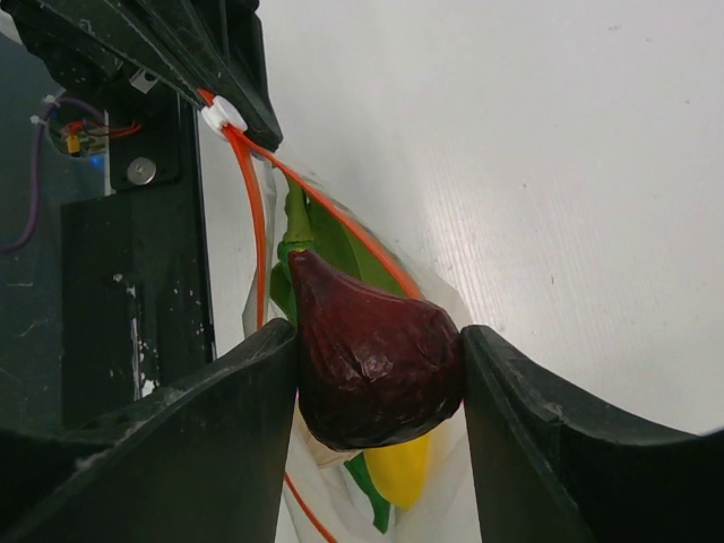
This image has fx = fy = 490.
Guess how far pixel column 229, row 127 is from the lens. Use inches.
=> about 7.7 inches
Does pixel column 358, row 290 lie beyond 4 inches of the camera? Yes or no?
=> yes
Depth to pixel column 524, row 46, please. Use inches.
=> about 18.8 inches
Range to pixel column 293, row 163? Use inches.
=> about 18.5 inches
